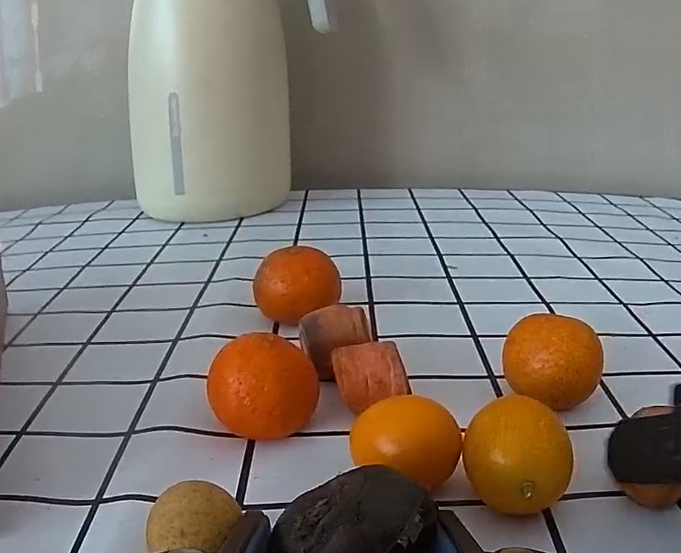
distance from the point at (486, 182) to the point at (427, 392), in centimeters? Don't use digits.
Forty-one centimetres

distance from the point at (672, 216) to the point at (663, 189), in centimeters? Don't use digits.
Eleven centimetres

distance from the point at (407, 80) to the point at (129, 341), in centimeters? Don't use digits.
Forty centimetres

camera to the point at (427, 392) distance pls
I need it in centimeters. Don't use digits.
Twenty-five centimetres

